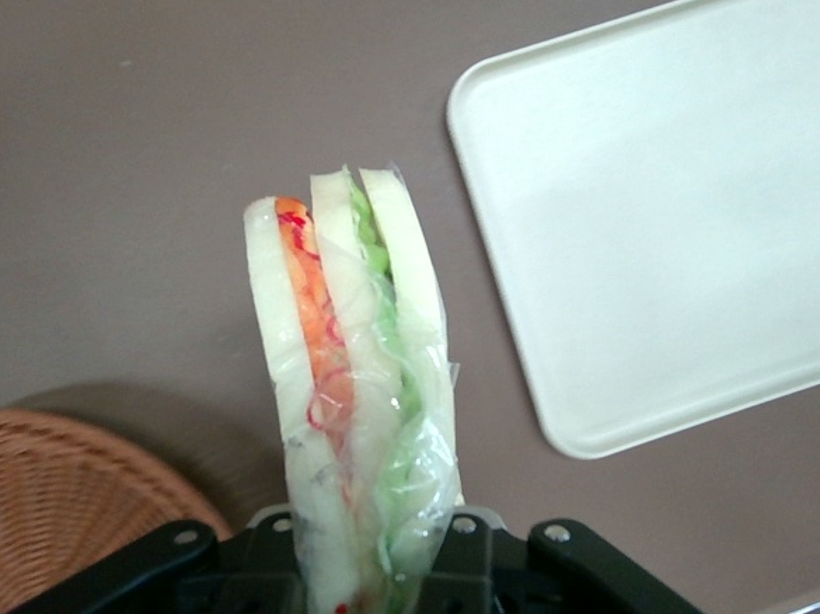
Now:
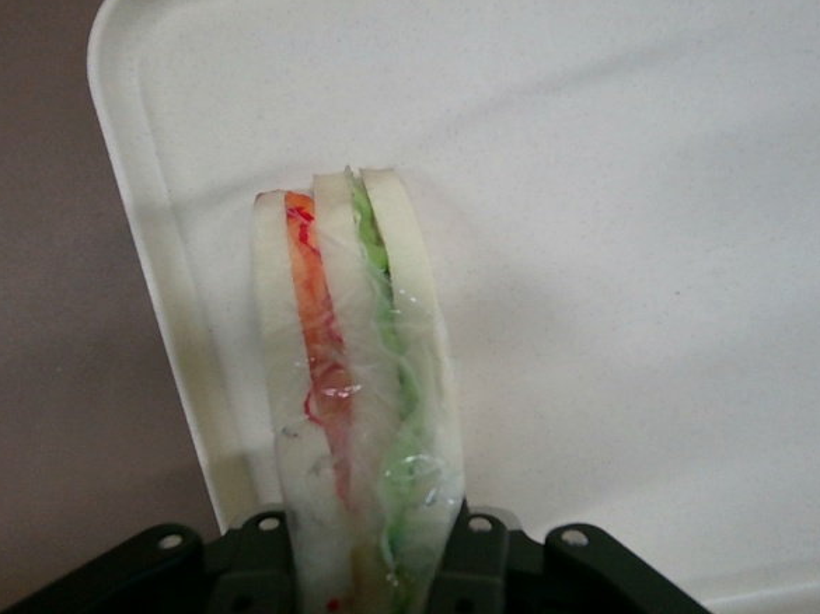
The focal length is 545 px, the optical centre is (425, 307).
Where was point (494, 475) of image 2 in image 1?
[660, 314]
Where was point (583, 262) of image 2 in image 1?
[695, 193]
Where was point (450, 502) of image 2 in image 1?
moved
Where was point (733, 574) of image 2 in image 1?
[793, 358]
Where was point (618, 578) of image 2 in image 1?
on the gripper
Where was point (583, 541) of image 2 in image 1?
on the gripper
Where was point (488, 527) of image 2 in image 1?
on the gripper
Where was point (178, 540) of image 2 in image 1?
on the gripper
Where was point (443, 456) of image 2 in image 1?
moved
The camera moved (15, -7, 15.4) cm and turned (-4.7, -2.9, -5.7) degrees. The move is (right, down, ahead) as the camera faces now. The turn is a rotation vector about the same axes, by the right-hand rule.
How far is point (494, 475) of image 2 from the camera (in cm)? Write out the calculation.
In image 1: (660, 314)
Lens distortion: small
Corrected for the turn = (660, 314) rotated by (4.7, 2.9, 5.7) degrees = (694, 294)
Disparity in x = 694 − 494 = 200 px
Pixels from centre = 694 − 425 = 269 px
Depth = (focal length × move right − pixels from centre × move ahead) / disparity = (545 × 15 − 269 × 15.4) / 200 = (8175 − 4142.6) / 200 = 4032.4 / 200 = 20.2 cm
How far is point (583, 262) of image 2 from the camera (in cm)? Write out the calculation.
In image 1: (695, 193)
Lens distortion: small
Corrected for the turn = (695, 193) rotated by (4.7, 2.9, 5.7) degrees = (749, 172)
Disparity in x = 749 − 583 = 166 px
Pixels from centre = 749 − 425 = 324 px
Depth = (focal length × move right − pixels from centre × move ahead) / disparity = (545 × 15 − 324 × 15.4) / 166 = (8175 − 4989.6) / 166 = 3185.4 / 166 = 19.2 cm
